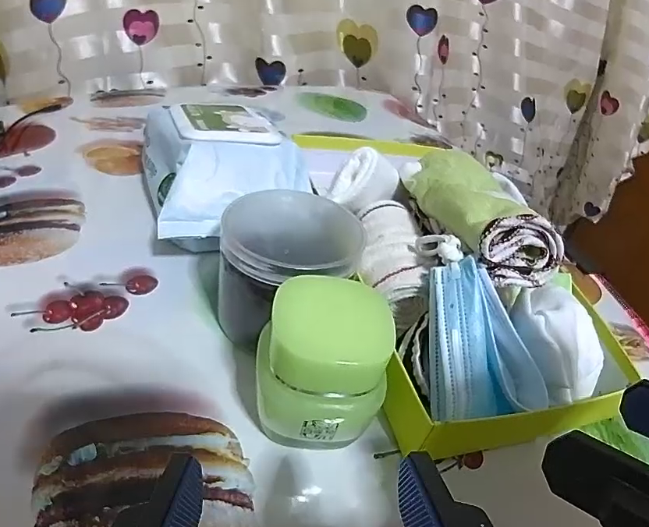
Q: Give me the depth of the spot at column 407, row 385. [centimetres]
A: 19.6cm.
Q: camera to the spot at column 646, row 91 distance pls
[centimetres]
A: 73.9cm.
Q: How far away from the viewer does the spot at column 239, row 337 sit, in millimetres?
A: 237mm.
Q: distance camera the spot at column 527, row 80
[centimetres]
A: 76.9cm.
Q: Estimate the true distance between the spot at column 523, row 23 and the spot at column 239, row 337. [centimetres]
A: 75.2cm.
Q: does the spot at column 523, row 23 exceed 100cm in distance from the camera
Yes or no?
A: No.
